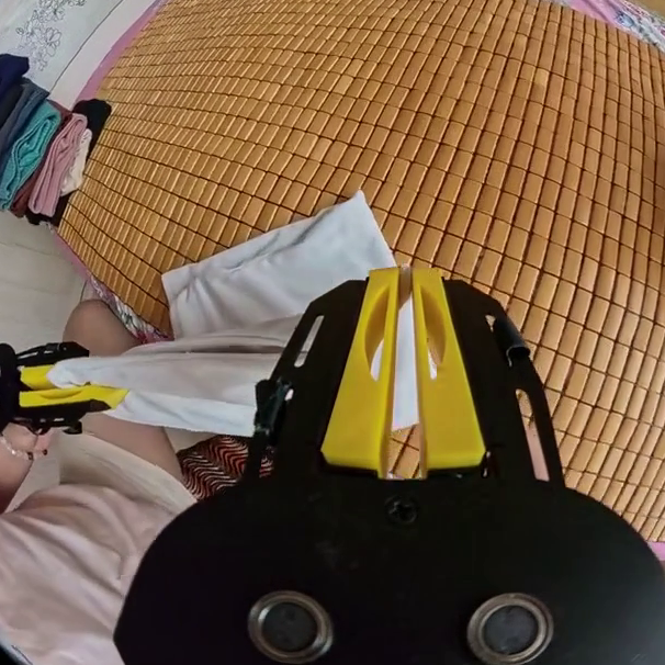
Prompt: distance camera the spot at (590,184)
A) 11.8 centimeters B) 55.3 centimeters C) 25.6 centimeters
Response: C

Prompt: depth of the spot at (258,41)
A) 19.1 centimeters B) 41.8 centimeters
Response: B

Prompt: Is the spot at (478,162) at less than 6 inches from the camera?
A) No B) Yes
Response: A

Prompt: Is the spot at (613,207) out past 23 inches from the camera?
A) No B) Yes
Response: A

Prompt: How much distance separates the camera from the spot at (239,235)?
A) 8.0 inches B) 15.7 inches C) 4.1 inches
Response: B

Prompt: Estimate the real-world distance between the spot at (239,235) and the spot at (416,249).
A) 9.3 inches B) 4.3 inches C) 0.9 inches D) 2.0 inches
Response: A

